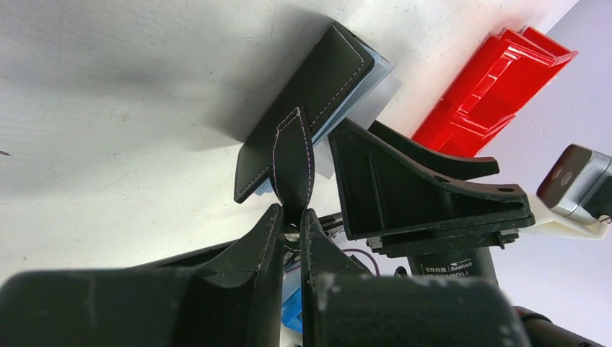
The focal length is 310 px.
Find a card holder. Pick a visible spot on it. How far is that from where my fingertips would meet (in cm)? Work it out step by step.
Where the fingertips would meet: at (293, 213), depth ≈ 14.9 cm
Card holder: at (338, 63), depth ≈ 16.6 cm
Forward = object depth - fingertip depth = 16.6 - 14.9 = 1.7 cm
Right of the fingertips ≈ 2.3 cm
Down from the fingertips ≈ -7.8 cm
Straight-line distance = sqrt(forward^2 + right^2 + down^2) = sqrt(1.7^2 + 2.3^2 + (-7.8)^2) = 8.3 cm
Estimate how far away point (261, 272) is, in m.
0.072
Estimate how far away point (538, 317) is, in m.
0.187
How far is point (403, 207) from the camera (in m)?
0.193
